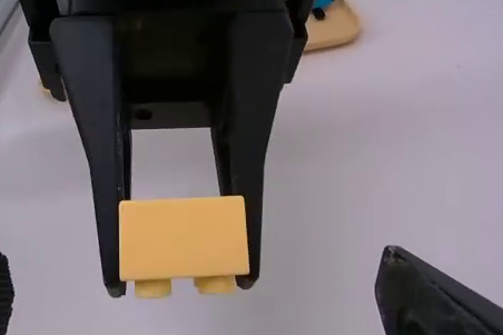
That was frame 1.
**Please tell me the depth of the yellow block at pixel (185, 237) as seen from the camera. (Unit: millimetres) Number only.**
109

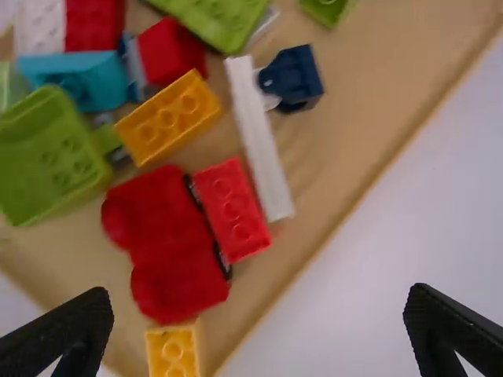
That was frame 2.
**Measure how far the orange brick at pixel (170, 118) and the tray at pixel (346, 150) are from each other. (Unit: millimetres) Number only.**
120

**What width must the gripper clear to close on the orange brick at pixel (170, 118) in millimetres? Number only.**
34

